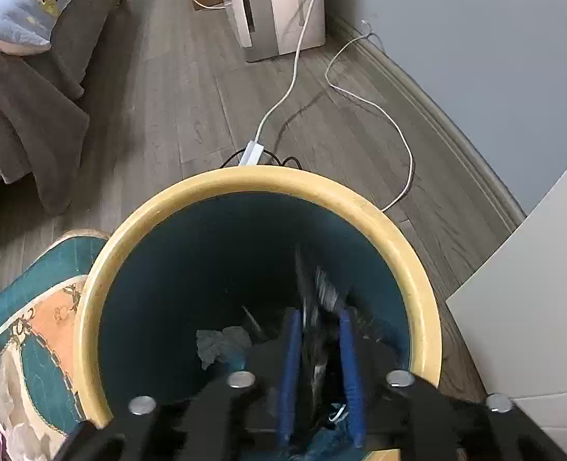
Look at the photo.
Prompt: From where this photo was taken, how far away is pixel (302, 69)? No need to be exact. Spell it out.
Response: seven hundred sixty millimetres

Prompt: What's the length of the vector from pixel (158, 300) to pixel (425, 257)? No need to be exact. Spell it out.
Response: three hundred ninety-one millimetres

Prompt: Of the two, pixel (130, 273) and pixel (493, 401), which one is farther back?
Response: pixel (130, 273)

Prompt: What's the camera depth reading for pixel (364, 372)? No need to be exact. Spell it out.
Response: eighty-two millimetres

